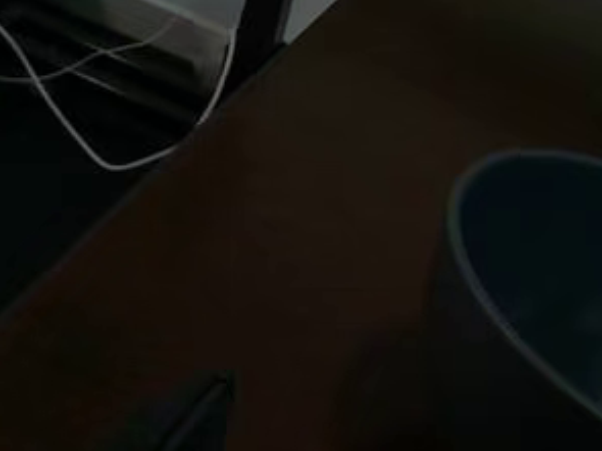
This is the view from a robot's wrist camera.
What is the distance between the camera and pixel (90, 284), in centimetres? 21 cm.
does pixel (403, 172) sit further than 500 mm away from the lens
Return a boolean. False
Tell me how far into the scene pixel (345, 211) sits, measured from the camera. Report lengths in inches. 11 in.
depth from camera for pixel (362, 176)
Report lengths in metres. 0.29 m.
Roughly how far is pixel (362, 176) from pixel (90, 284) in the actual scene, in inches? 4 in.
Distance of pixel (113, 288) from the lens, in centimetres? 21 cm.
